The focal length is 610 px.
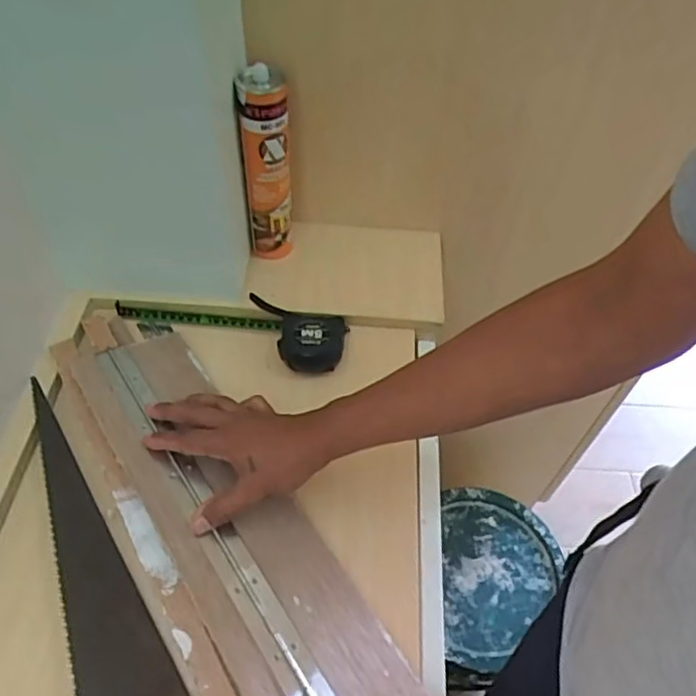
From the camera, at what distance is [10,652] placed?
1.631 feet

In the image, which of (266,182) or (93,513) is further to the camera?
(266,182)

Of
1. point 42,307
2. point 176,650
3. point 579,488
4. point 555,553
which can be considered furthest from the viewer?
point 579,488

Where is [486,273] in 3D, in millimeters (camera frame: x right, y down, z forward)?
(174, -94, 760)

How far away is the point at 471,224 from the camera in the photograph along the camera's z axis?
2.411 ft

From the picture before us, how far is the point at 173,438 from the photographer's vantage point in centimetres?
55.3

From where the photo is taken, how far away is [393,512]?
0.579 metres

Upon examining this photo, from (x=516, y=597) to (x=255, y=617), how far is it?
0.683 metres

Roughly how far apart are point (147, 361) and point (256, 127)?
27.2cm

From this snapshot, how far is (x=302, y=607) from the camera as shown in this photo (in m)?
0.495

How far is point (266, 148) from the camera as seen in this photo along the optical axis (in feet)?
2.098

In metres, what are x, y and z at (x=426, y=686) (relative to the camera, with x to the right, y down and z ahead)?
(0.062, 0.266, 0.476)

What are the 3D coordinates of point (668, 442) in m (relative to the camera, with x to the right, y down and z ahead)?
(0.776, 0.228, 1.468)

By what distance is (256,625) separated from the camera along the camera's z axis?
0.473 meters

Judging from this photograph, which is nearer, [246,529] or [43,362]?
[246,529]

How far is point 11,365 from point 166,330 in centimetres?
16.9

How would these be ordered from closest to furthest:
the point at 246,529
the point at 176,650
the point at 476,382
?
the point at 476,382, the point at 176,650, the point at 246,529

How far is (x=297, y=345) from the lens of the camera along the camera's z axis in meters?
0.646

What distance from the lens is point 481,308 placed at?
775 millimetres

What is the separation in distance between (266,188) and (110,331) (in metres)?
0.244

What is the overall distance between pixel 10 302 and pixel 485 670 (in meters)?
0.850

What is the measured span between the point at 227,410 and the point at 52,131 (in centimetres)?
33.2
